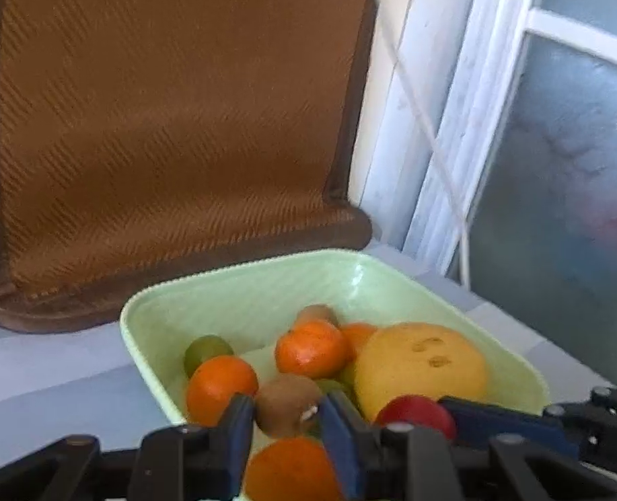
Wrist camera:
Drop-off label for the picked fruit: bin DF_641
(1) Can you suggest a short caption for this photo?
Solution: Robot gripper reaching into a fruit basket
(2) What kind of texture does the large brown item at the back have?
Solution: It has a woven texture with a zigzag-like pattern.
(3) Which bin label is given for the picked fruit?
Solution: DF_641
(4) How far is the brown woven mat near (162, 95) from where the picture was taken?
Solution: Approx. 0.348 m.
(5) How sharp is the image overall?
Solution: Somewhat soft and slightly blurry
